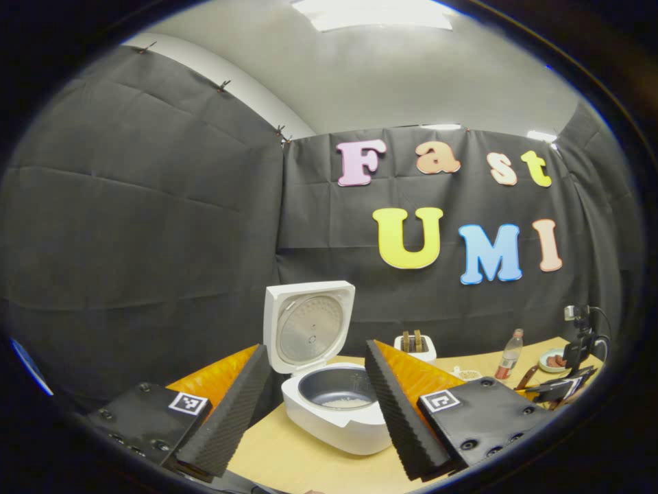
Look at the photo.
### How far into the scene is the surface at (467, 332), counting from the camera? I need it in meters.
0.783 m

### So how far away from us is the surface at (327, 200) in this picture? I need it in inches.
45.1 in

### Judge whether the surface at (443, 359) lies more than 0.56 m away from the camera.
Yep

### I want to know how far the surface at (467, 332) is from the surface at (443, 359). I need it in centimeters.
18.4 cm

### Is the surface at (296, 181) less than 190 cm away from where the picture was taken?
Yep

